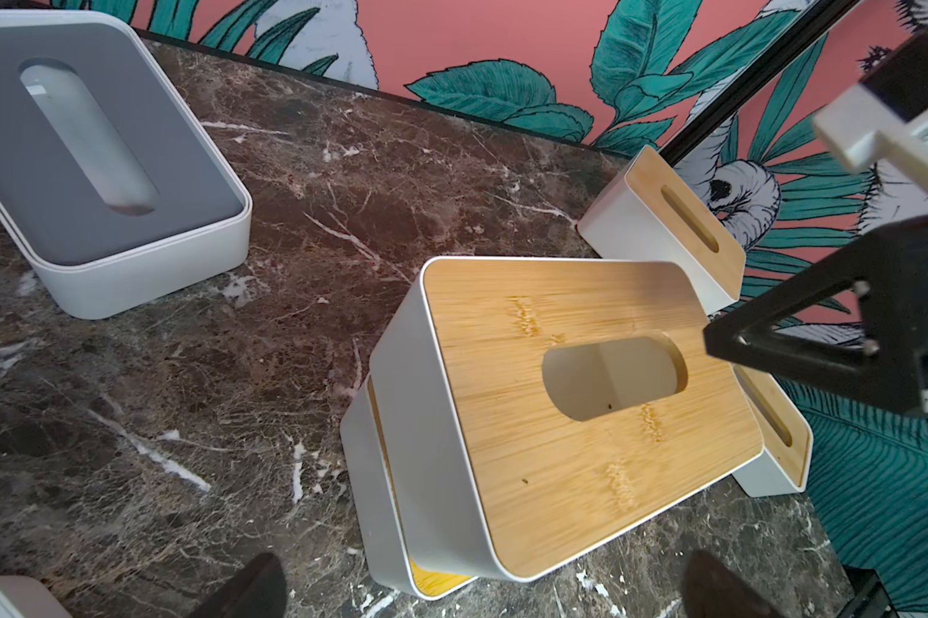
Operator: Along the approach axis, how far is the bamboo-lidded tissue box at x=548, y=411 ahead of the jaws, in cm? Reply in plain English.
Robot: Measured along the approach axis, the fingertips are short of the bamboo-lidded tissue box at x=548, y=411 by 8.5 cm.
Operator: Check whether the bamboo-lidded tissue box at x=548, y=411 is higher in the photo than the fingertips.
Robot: Yes.
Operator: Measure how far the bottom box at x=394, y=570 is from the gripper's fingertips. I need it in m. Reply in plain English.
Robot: The Euclidean distance from the gripper fingertips to the bottom box at x=394, y=570 is 0.166 m.
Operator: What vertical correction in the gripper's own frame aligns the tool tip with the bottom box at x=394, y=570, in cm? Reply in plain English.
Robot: The gripper's vertical error to the bottom box at x=394, y=570, expressed in its own frame, is 12.9 cm down.
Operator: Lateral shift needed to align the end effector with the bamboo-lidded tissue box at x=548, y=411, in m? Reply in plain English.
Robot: Laterally, the bamboo-lidded tissue box at x=548, y=411 lies away from the gripper tips by 0.030 m right.
